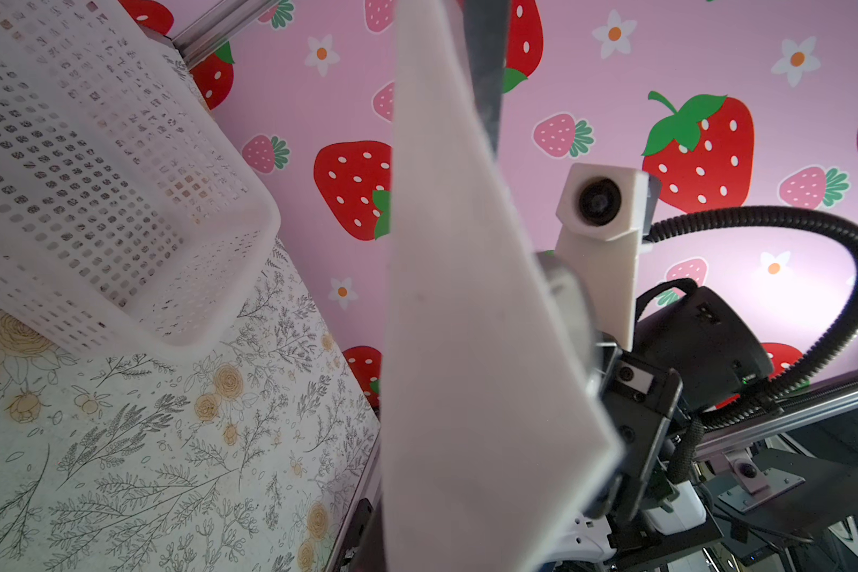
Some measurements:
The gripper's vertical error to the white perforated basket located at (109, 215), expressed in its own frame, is 34 millimetres down.
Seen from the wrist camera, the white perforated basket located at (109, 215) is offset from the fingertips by 332 millimetres left.
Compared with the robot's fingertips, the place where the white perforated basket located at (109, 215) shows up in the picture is higher.
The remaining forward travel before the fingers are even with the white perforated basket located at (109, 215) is 297 millimetres.
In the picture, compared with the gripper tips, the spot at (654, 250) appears higher.
